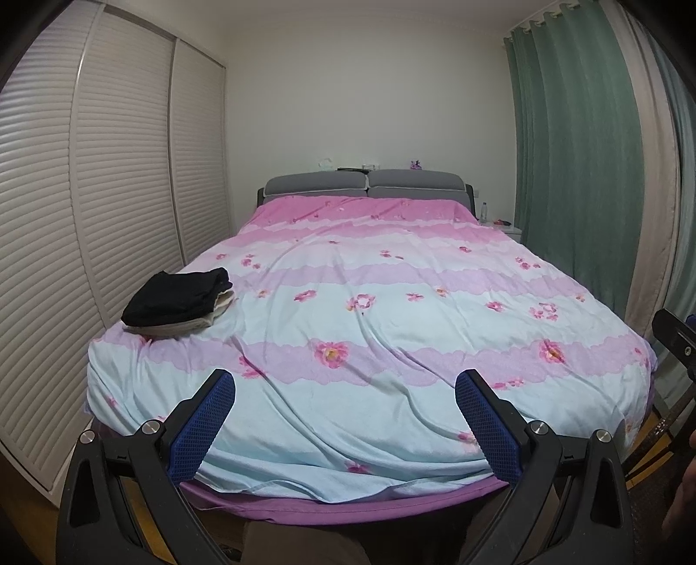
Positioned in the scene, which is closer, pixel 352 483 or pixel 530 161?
pixel 352 483

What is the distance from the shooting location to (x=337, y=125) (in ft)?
7.165

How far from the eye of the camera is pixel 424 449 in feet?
1.131

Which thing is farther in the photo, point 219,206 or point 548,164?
point 219,206

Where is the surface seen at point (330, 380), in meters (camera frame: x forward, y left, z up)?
(0.501, 0.025, -0.164)

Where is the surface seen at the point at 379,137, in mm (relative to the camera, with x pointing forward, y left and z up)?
(2211, -338, 1500)

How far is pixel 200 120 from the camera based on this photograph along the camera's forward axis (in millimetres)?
1705

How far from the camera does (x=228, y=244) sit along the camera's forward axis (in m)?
1.326

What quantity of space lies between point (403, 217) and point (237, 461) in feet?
5.312

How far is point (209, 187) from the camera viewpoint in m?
2.084

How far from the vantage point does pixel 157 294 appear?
656 millimetres

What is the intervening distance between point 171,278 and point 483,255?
1.191m

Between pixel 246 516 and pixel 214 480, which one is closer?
pixel 246 516

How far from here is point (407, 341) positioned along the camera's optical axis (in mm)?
601

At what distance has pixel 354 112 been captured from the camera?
211.8 cm

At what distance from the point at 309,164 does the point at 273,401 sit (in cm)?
240.7

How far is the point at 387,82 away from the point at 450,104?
0.640 meters

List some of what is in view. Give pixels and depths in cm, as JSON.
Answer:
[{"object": "cream garment", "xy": [198, 324], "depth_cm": 65.0}, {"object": "grey headboard", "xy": [365, 184], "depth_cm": 218.4}, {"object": "bed", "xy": [370, 339], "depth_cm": 61.3}]
